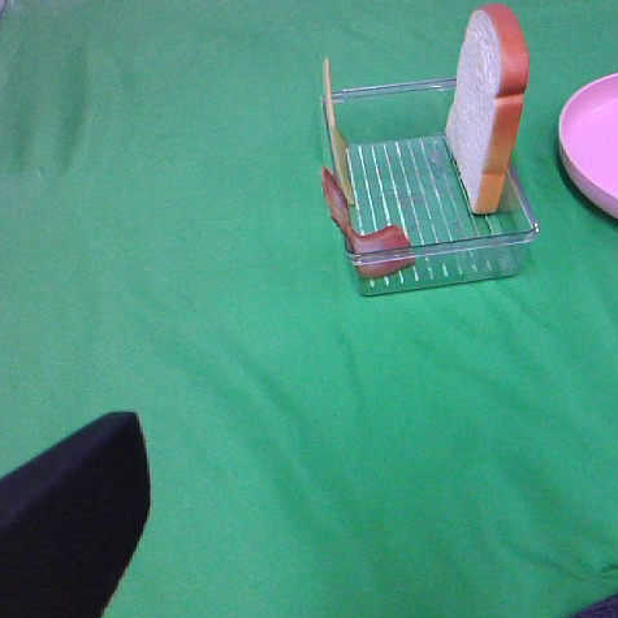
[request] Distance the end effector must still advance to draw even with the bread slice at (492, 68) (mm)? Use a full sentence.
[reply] The axial distance from the jaws to the bread slice at (492, 68) is 364mm.
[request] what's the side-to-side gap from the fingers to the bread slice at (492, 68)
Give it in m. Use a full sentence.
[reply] I need to move sideways to line up with the bread slice at (492, 68), and the move is 0.067m to the right.
